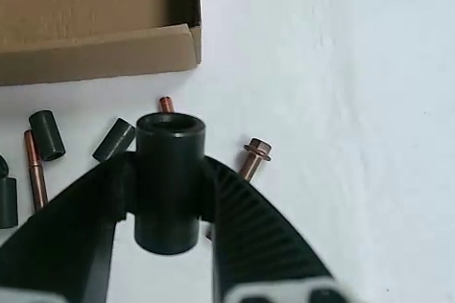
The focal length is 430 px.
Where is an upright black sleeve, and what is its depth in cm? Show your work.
Location: (171, 136)
Opposite edges: (136, 181), (201, 184)
Span in the image = √((201 - 136)² + (184 - 181)²) = 65 px
Real span ≈ 2.0 cm
Depth = focal length · real span / span in the image = 430 · 2.0 / 65 = 13.2 cm
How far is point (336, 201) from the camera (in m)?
0.283
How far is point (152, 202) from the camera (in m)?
0.130
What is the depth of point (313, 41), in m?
0.316
